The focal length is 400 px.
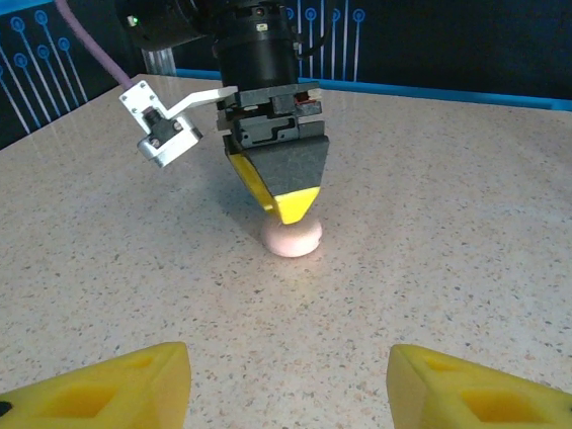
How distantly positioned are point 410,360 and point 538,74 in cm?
59.1

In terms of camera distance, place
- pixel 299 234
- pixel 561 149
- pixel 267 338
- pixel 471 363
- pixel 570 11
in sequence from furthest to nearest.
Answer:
pixel 570 11
pixel 561 149
pixel 299 234
pixel 267 338
pixel 471 363

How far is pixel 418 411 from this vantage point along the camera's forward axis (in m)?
0.070

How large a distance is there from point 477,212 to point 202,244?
241 millimetres

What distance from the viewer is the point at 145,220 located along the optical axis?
1.200ft

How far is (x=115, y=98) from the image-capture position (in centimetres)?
61.5

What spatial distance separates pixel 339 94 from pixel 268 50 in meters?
0.319

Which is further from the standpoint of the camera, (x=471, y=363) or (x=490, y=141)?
(x=490, y=141)

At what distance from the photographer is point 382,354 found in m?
0.244

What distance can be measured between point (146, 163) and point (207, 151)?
2.77 inches

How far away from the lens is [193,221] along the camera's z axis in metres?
0.362

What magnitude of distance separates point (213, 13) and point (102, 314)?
0.744 ft

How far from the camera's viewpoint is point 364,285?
0.289 metres

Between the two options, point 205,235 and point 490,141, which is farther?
point 490,141

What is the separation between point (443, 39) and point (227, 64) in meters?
0.397

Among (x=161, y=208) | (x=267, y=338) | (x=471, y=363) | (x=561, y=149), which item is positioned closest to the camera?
(x=471, y=363)

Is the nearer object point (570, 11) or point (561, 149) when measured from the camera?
point (561, 149)

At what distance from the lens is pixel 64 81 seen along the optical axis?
571 mm

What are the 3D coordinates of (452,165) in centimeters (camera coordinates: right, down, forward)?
(17.1, -5.1, 40.7)

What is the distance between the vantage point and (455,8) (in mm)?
520

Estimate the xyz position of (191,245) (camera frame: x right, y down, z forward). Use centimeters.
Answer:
(-8.0, 2.6, 33.5)

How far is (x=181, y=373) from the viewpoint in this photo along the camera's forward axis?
3.43 inches

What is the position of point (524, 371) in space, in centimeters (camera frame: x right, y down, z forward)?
(14.0, 9.3, 22.9)
